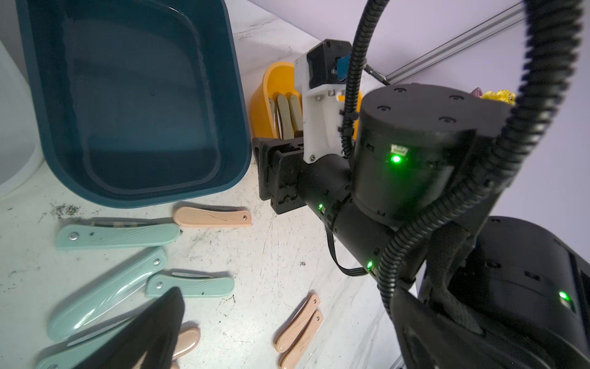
(1) Where does the teal box located at (143, 111) sit relative to the end effector, in its frame, along all three axes (centimeters)?
Solution: Left 16.7 cm, then up 4.8 cm, then forward 18.2 cm.
